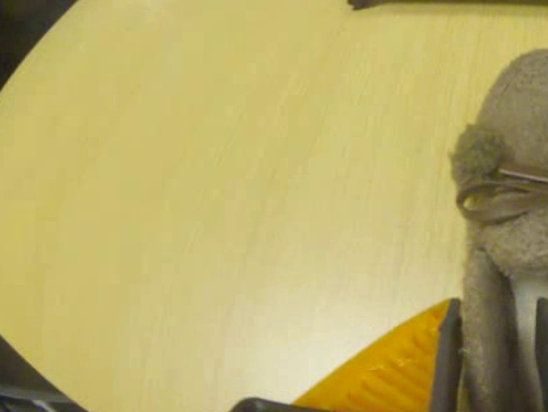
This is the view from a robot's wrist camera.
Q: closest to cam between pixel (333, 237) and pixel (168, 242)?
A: pixel (333, 237)
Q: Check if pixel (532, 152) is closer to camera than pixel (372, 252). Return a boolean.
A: True
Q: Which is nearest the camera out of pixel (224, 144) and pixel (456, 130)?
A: pixel (456, 130)
